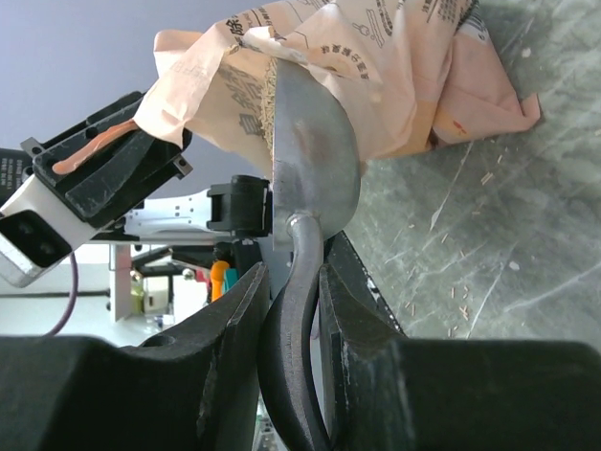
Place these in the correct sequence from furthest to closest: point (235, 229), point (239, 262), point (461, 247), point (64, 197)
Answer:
point (239, 262)
point (235, 229)
point (461, 247)
point (64, 197)

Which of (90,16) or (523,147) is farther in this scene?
(90,16)

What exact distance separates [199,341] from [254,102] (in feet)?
0.65

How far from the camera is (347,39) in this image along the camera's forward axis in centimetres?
21.7

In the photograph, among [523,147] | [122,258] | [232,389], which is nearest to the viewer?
[232,389]

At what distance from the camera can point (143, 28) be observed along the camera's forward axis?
65.0 cm

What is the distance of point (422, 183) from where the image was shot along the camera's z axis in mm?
345

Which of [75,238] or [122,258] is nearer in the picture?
[75,238]

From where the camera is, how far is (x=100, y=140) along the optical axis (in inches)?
10.25

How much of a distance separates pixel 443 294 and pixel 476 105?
0.15 meters

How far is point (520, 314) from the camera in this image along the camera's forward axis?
24.5 cm

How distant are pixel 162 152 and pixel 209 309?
0.753 ft

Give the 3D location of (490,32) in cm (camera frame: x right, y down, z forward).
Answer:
(14.1, -14.3, 27.3)

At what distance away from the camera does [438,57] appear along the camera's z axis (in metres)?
0.24

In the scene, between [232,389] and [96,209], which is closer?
[232,389]

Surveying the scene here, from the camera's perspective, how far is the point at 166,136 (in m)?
0.23

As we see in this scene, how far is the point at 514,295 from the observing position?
0.25 m

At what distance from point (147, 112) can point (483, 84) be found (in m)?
0.22

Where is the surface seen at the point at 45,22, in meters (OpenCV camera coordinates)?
(-0.413, -0.328, 0.608)

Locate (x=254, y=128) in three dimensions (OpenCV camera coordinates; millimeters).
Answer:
(-30, -62, 243)

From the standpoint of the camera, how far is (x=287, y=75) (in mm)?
167

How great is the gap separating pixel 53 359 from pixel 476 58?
0.925 ft

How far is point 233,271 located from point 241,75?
2.131 feet
